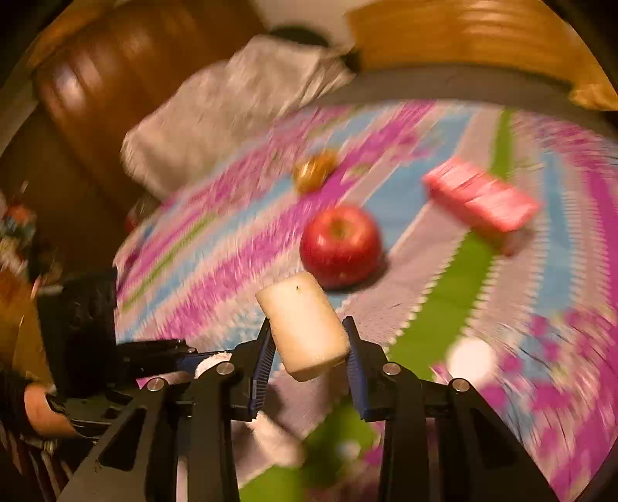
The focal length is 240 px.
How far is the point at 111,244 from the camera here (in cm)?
146.0

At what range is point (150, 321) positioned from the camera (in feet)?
1.03

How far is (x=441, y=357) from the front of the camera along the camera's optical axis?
0.467 ft

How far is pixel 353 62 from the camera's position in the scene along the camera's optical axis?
1.15m

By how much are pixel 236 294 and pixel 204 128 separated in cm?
123.7

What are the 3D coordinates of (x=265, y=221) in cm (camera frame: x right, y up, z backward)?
(-6.5, 6.3, -35.2)

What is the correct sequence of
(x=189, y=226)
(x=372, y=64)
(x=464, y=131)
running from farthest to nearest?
(x=372, y=64)
(x=189, y=226)
(x=464, y=131)

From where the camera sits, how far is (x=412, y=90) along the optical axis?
55.0 centimetres

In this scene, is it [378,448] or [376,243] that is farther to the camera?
[376,243]

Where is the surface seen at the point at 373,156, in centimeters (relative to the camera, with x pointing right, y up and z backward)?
(10.9, 17.7, -35.7)

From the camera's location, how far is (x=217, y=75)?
3.498ft

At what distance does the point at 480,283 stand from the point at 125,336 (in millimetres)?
516

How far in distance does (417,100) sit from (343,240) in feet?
1.85

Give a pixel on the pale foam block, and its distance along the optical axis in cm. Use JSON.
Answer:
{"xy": [303, 324], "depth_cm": 11.2}

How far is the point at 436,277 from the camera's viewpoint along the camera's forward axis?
0.608 ft

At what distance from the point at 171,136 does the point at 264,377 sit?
142.1 cm

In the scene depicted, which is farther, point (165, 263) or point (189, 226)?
point (189, 226)

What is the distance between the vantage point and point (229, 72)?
3.525ft
